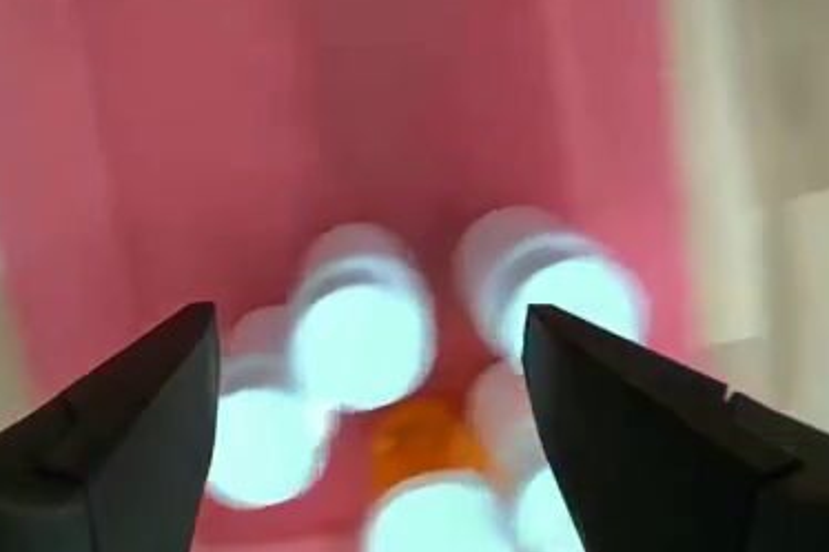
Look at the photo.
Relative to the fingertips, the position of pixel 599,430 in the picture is lower.
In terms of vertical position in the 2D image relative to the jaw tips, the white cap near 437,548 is further down.
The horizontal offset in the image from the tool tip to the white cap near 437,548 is 0.025 metres to the right.
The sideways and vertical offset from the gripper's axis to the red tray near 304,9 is 0.014 metres to the left and 0.032 metres up.
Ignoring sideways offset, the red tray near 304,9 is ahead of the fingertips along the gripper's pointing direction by 0.162 metres.
